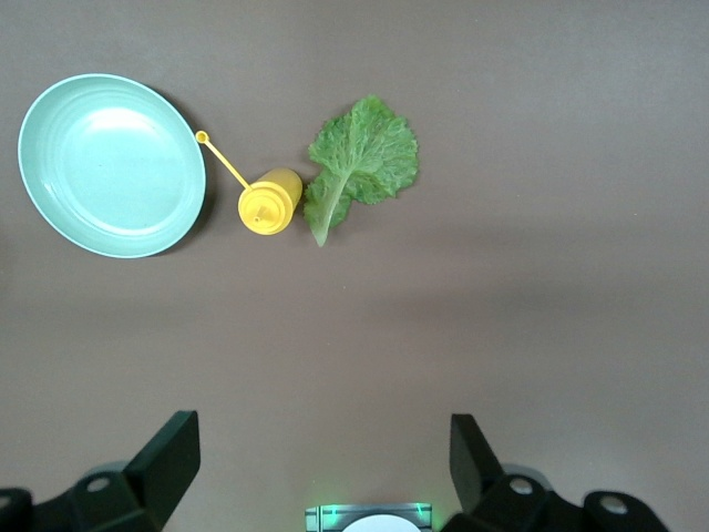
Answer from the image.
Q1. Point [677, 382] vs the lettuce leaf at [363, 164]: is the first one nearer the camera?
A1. no

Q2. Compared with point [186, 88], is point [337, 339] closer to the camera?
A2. no

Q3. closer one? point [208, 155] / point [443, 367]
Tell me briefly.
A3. Point [208, 155], by the look of it.

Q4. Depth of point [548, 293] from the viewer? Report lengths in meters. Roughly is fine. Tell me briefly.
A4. Maybe 0.57m.

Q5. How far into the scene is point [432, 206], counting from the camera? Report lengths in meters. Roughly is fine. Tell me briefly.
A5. Its depth is about 0.52m.

